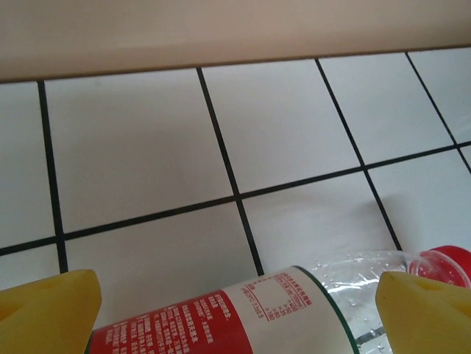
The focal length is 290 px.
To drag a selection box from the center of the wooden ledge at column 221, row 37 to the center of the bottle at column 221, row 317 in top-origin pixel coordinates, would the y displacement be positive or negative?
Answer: positive
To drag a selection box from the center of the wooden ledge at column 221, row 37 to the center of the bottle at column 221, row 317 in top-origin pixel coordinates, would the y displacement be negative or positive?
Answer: positive
